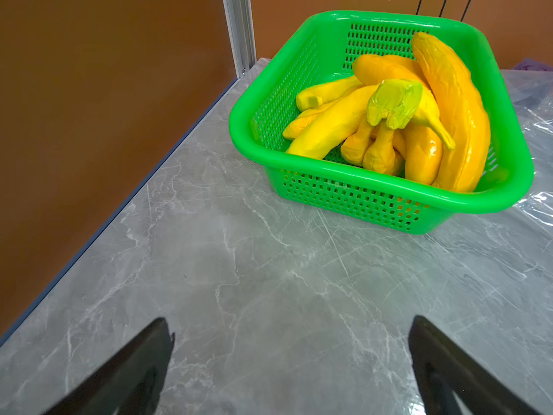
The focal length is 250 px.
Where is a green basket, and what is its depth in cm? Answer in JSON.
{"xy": [390, 29], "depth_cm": 41.2}
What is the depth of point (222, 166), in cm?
34.3
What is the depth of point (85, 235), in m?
0.305
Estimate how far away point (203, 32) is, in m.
0.440
